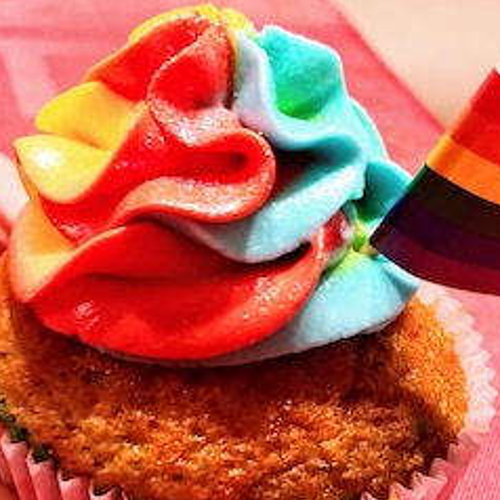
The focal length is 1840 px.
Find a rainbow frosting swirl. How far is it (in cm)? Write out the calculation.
Location: (206, 200)
Endpoints: (22, 213), (404, 192)
Apparent size = sqrt((404 - 22)^2 + (213 - 192)^2) = 383 px
True size ≈ 4.9 cm
Depth = focal length * true size / apparent size = 1840 * 4.9 / 383 = 23.5 cm
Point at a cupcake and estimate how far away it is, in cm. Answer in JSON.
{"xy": [217, 360], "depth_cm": 23.2}
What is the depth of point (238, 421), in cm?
23.2
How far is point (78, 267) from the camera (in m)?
0.233
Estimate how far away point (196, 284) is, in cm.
23.3
